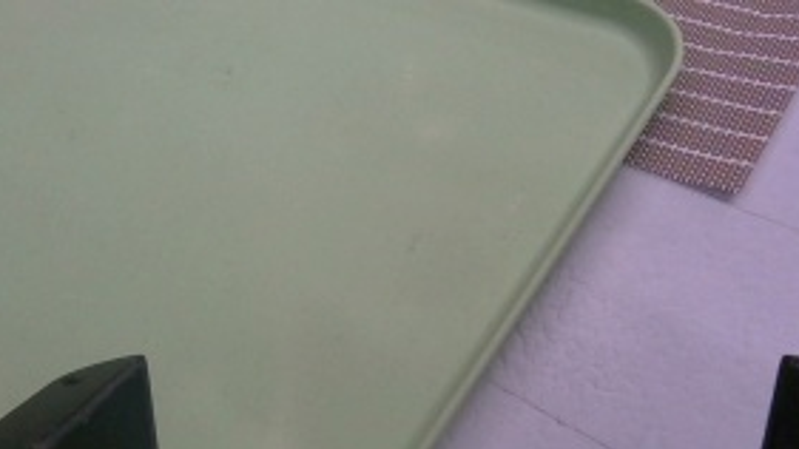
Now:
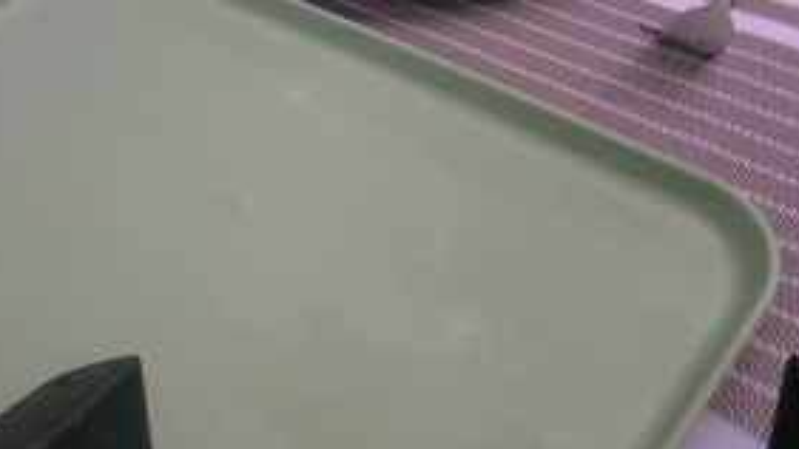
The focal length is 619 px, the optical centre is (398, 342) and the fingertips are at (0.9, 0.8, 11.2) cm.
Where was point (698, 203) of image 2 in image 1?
[618, 18]
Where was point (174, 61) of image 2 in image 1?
out of view
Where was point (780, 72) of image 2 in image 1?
out of view
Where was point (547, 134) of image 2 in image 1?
out of view
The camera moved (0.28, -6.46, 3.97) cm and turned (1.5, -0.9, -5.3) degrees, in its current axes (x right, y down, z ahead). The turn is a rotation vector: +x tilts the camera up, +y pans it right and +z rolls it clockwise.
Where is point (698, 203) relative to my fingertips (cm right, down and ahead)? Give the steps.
In image 1: (618, 18)
Lens distortion: small
With the camera's turn undone = (618, 18) rotated by (-1.5, 0.9, 5.3) degrees = (654, 58)
Parallax in y = 58 - 203 = -145 px
Pixels from centre = 58 - 342 = -284 px
Depth = (focal length * move down - pixels from centre * move ahead) / parallax = (619 * (-6.46) - (-284) * 3.97) / (-145) = (-3998.74 - (-1127.48)) / (-145) = -2871.26 / (-145) = 19.8 cm
Right of the camera = (x - centre x) * depth / focal length = (698 - 398) * 19.8 / 619 = 9.6 cm
Down from the camera = (y - centre y) * depth / focal length = (203 - 342) * 19.8 / 619 = -4.4 cm
From the fingertips = (right, down, depth) - fingertips = (9.6, -4.4, 19.8) - (0.9, 0.8, 11.2) = (8.7, -5.2, 8.6) cm
Between the fingers? no
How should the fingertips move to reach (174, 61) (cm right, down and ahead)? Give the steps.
In image 1: out of view, so can't triangulate
Estimated depth ≈ 27.3 cm
Right of the camera = (x - centre x) * depth / focal length = (174 - 398) * 27.3 / 619 = -9.9 cm
Down from the camera = (y - centre y) * depth / focal length = (61 - 342) * 27.3 / 619 = -12.4 cm
From the fingertips = (right, down, depth) - fingertips = (-9.9, -12.4, 27.3) - (0.9, 0.8, 11.2) = (-10.8, -13.2, 16.1) cm
Between the fingers? no
